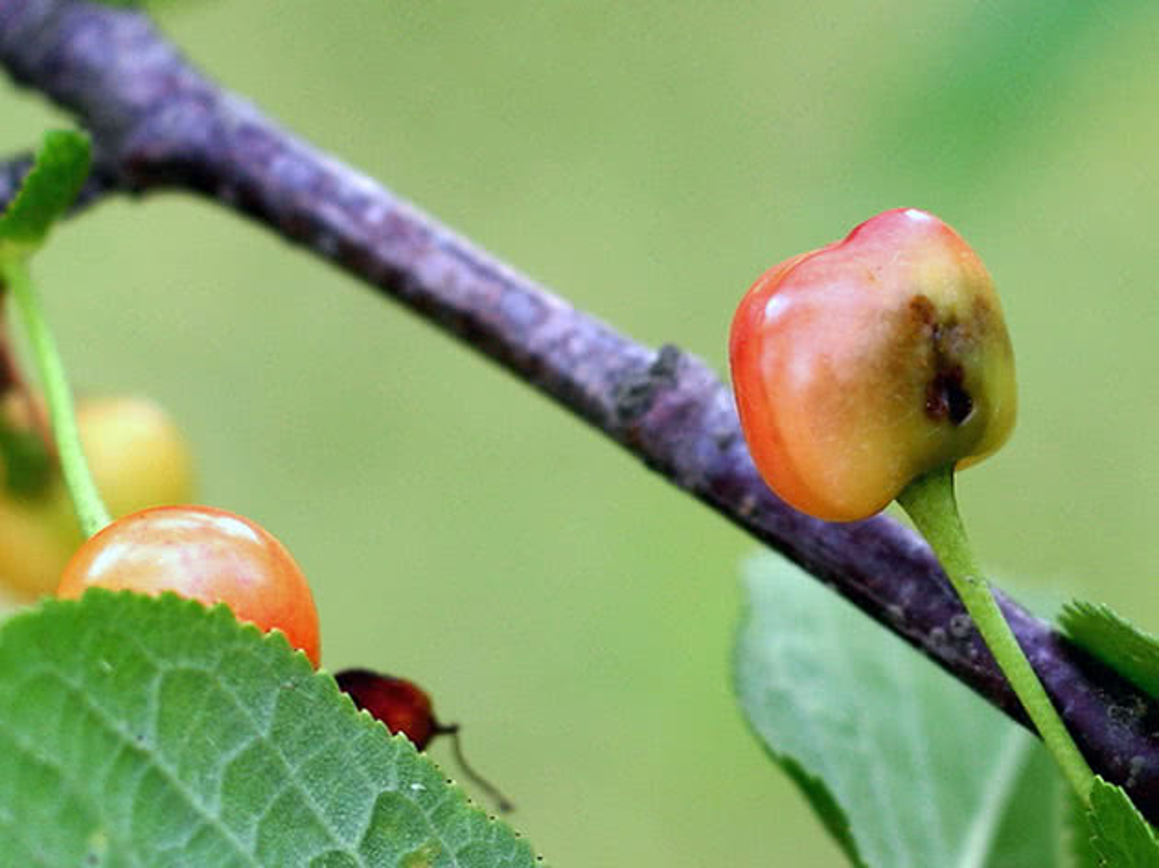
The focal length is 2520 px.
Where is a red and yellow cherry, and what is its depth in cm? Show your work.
Location: (872, 366)
Edge pixels: (773, 488), (968, 245)
Span in pixels = sqrt((968 - 773)^2 + (488 - 245)^2) = 312 px
Actual span: about 1.7 cm
Depth = focal length * actual span / span in pixels = 2520 * 1.7 / 312 = 13.7 cm
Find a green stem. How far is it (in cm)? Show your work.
Location: (990, 616)
Edge pixels: (917, 480), (1086, 800)
Span in pixels = sqrt((1086 - 917)^2 + (800 - 480)^2) = 362 px
Actual span: about 2.0 cm
Depth = focal length * actual span / span in pixels = 2520 * 2.0 / 362 = 13.9 cm
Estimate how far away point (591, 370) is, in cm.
17.7
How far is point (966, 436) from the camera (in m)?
0.144
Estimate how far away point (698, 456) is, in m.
0.169
